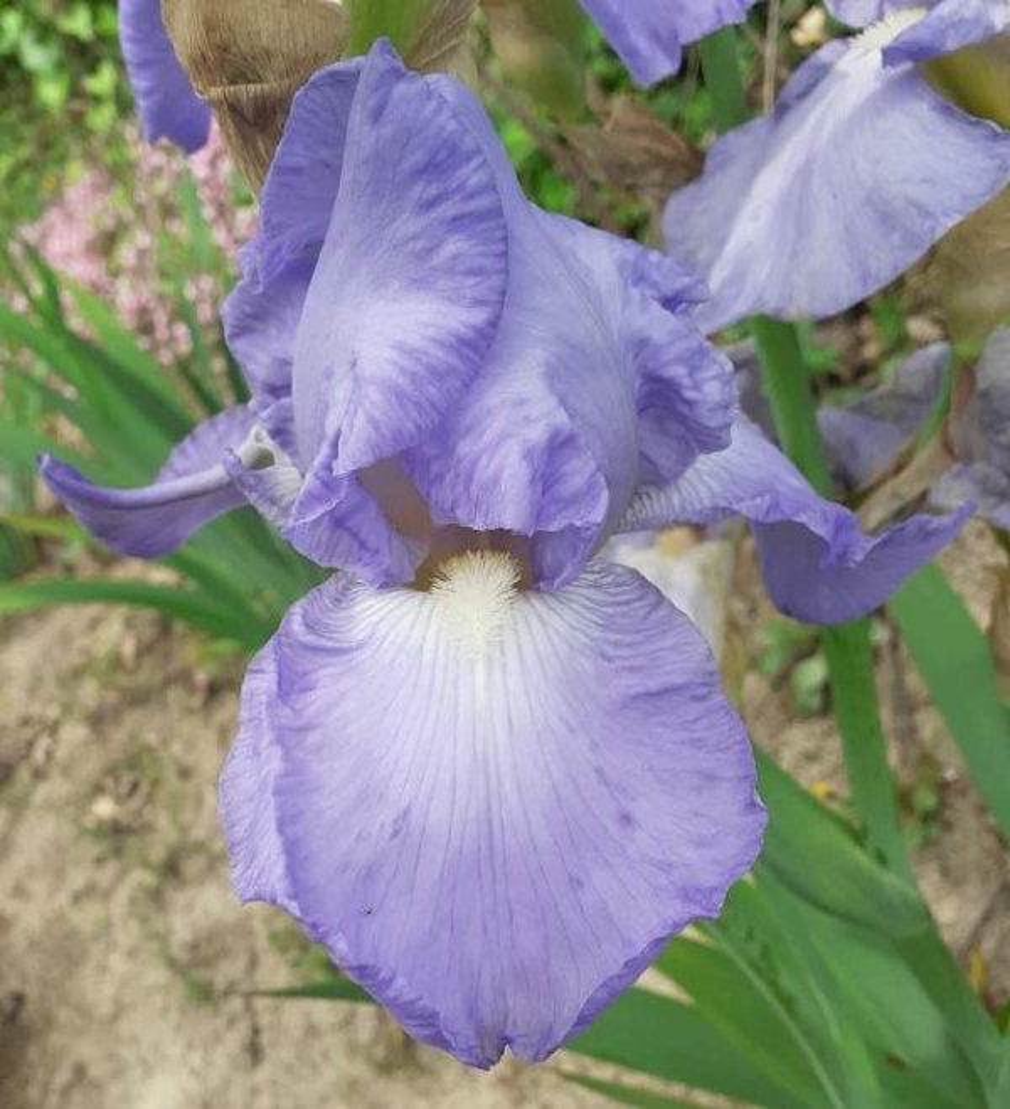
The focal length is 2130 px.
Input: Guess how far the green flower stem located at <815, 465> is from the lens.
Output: approx. 17 in
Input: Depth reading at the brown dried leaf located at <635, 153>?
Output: approx. 17 in
